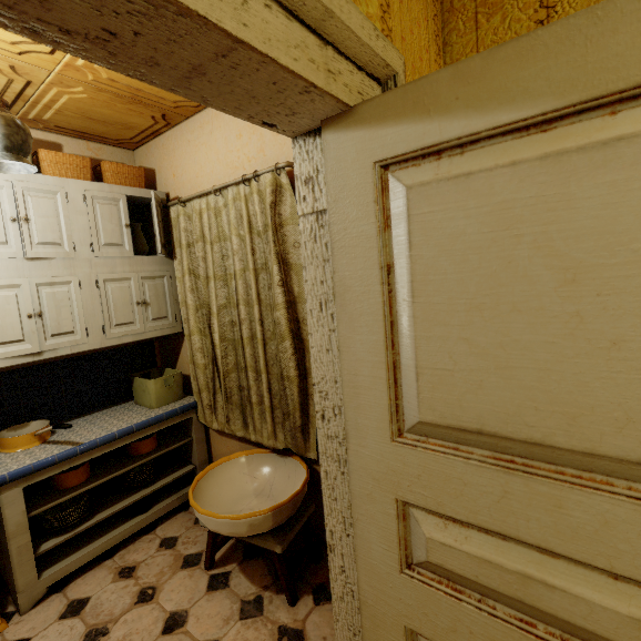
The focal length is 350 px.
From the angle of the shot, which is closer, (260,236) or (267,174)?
(267,174)

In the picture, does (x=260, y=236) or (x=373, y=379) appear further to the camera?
(x=260, y=236)

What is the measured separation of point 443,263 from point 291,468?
6.40 ft

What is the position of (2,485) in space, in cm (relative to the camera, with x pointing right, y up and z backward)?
(-168, -86, -186)

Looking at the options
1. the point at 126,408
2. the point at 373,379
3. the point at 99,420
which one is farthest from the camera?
the point at 126,408

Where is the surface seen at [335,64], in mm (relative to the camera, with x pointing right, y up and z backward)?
(33, 573, -775)

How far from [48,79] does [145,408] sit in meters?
2.19

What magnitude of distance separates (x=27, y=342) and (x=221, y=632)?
1901 millimetres

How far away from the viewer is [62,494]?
218 centimetres

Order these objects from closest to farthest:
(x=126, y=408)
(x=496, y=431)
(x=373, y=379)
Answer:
(x=496, y=431) → (x=373, y=379) → (x=126, y=408)

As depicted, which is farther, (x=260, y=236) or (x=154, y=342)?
(x=154, y=342)

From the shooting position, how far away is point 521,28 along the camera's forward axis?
131cm

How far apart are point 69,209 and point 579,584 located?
287 cm

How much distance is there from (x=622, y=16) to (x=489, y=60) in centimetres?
19

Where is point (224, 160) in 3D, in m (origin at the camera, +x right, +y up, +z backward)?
(-0.65, 1.09, -2.35)

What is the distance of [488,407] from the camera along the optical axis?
2.53 feet

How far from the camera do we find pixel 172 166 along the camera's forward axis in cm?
270

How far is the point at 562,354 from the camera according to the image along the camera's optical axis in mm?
676

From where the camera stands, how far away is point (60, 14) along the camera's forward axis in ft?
1.55

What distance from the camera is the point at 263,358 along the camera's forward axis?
226 centimetres

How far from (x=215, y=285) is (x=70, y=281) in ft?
2.97

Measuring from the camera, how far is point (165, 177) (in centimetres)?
277

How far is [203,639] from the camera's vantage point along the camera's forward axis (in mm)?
1780
